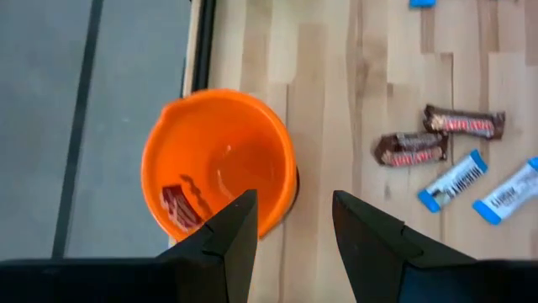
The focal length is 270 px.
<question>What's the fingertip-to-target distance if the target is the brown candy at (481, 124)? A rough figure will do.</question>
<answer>Approximately 35 centimetres</answer>
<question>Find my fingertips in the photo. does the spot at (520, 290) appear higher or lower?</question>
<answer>Lower</answer>
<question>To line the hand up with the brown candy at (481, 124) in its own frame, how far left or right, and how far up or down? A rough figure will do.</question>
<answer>Right: 26 centimetres / down: 3 centimetres</answer>
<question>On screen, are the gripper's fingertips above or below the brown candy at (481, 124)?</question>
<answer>Below</answer>
